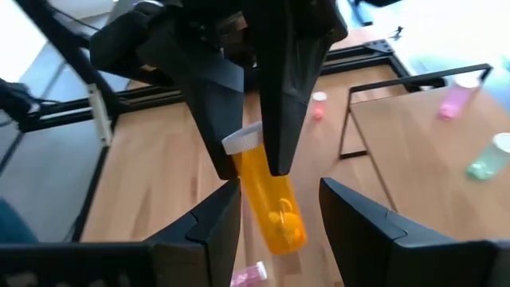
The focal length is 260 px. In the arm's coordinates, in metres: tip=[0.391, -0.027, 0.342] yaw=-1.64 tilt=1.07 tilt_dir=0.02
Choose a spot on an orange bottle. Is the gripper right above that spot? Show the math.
Orange bottle: pixel (278, 211)
Going straight down, the gripper lands at: (288, 210)
Gap right in the image ≈ -0.005 m
Gap up in the image ≈ 0.000 m
Image right, in the arm's axes = (cos(yaw), sin(yaw)) = (cos(-1.64), sin(-1.64)) = (-0.069, -0.998)
Image up, in the arm's axes = (-sin(yaw), cos(yaw)) = (0.998, -0.069)
Move = gap right * image right + gap up * image up = -0.005 * (-0.069, -0.998) + 0.000 * (0.998, -0.069) = (0.000, 0.005) m
Target = tip + move = (0.391, -0.027) + (0.000, 0.005) = (0.391, -0.022) m
Length of the move = sqrt(0.000^2 + 0.005^2) = 0.005 m
Lined up (within 0.02 m)? 0.005 < 0.02, so yes
